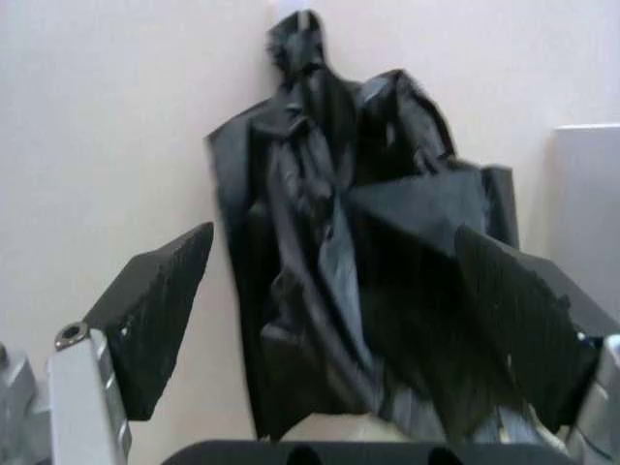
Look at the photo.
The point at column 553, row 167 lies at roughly 27.5 inches from the camera.
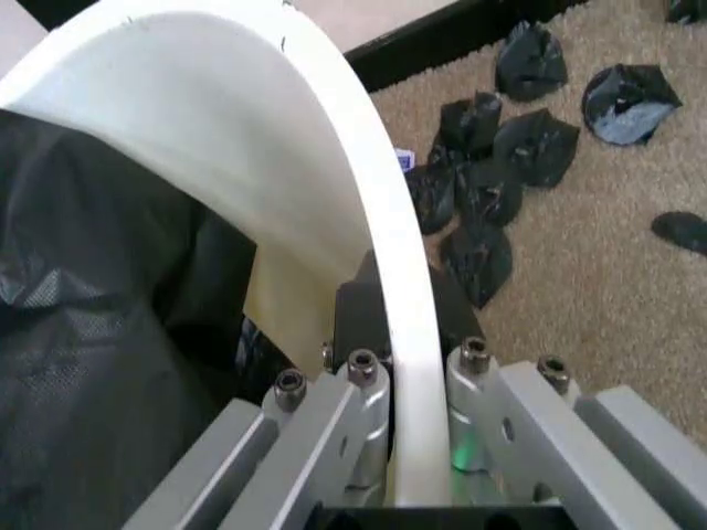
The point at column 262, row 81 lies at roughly 5.6 inches from the camera.
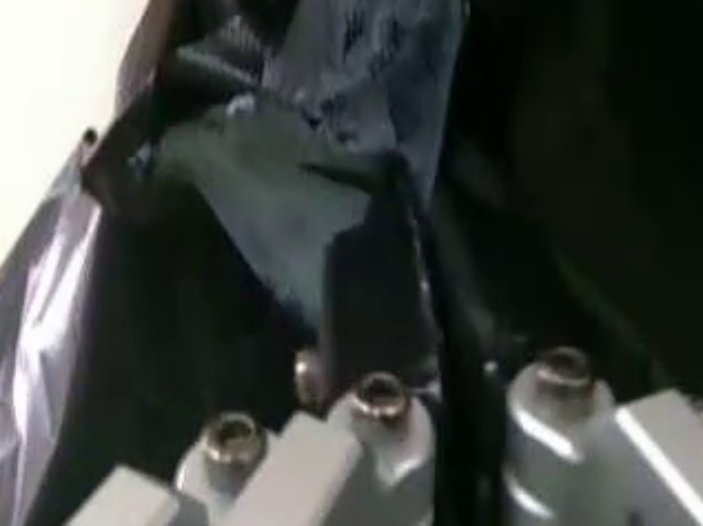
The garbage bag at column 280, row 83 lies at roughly 5.1 inches from the camera.
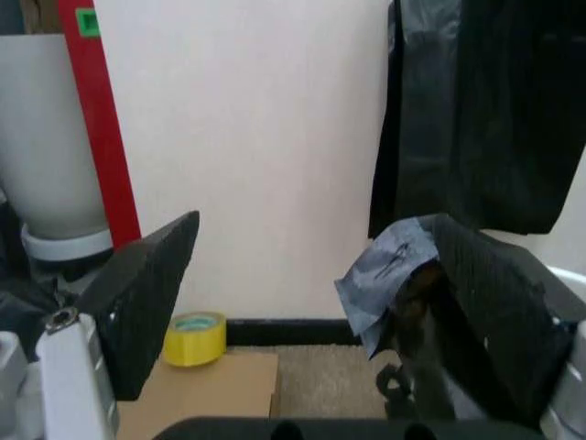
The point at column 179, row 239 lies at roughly 4.2 inches from the camera.
